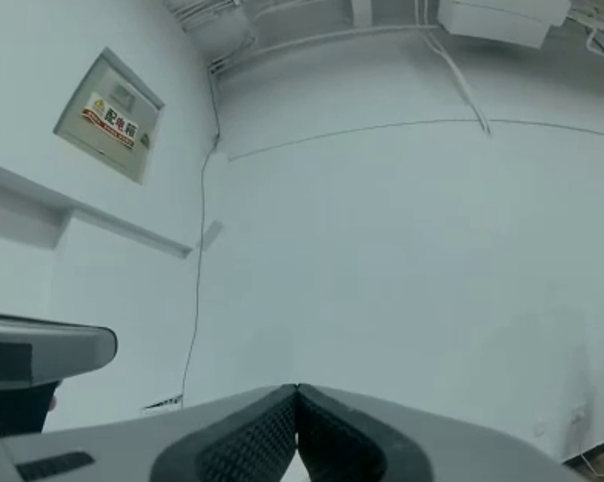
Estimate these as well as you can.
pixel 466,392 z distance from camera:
30 in
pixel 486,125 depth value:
43 in
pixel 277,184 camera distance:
51 in
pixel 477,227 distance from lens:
38 in
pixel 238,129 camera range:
59 in
